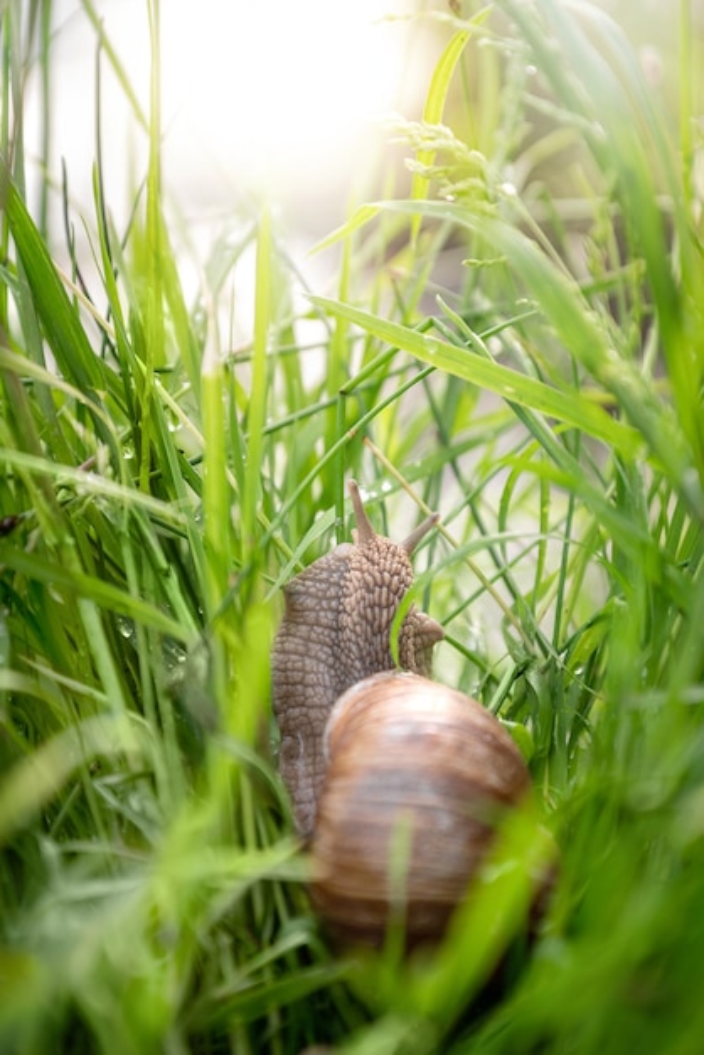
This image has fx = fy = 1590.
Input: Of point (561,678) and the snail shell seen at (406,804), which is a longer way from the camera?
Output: point (561,678)
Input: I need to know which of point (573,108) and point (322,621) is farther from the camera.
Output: point (322,621)
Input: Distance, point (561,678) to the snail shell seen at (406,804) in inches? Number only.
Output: 2.2
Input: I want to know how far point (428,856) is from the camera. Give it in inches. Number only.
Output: 8.4
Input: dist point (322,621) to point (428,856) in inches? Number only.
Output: 3.1
